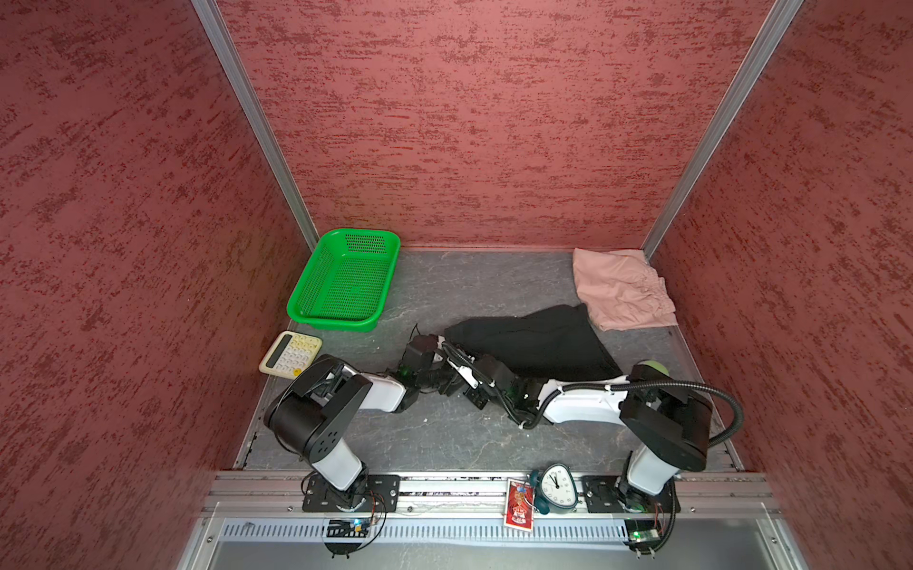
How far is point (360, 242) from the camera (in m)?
1.18
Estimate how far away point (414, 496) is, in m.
0.77
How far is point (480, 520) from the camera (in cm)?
72.9
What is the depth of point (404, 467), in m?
0.80
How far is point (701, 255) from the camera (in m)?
1.00
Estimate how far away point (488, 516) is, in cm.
73.5
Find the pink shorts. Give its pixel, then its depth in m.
(623, 290), 1.071 m
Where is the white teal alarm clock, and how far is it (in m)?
(555, 492), 0.726 m
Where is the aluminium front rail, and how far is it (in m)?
(247, 496), 0.765 m
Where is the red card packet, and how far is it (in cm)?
(519, 497), 73.1 cm
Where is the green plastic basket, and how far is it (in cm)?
(346, 281), 113.6 cm
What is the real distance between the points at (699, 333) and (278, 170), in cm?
130.9
